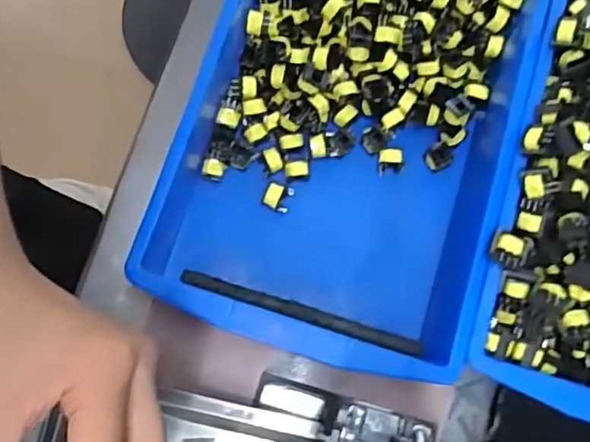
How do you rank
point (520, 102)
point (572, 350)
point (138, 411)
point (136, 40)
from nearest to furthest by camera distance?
point (138, 411) → point (572, 350) → point (520, 102) → point (136, 40)

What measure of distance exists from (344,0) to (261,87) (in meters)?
0.09

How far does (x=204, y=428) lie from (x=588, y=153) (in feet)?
1.10

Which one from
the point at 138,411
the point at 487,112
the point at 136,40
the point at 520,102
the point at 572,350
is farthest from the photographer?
the point at 136,40

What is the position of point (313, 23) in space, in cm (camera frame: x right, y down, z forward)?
(1.5, -16.1, 48.0)

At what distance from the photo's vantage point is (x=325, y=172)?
19.56 inches

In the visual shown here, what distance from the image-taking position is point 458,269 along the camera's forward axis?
47.3cm

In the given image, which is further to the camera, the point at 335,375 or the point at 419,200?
the point at 419,200

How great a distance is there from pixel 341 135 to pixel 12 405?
0.34m

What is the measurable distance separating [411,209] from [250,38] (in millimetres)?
192

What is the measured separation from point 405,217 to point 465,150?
76 millimetres

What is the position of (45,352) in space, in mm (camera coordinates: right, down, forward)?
(-97, 51, 229)

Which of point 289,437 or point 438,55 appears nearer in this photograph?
point 289,437

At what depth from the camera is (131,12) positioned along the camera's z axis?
1304mm

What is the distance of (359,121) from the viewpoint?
50.2 cm

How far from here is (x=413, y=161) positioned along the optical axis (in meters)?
0.50

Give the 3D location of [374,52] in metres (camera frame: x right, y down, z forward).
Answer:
(0.064, -0.137, 0.474)

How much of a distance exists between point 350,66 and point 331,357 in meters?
0.24

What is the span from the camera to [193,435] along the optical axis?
44.0 centimetres

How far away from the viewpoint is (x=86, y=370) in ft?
0.75

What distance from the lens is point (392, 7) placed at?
49.7 cm

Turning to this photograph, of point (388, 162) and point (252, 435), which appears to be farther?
point (388, 162)

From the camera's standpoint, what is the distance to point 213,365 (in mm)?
451
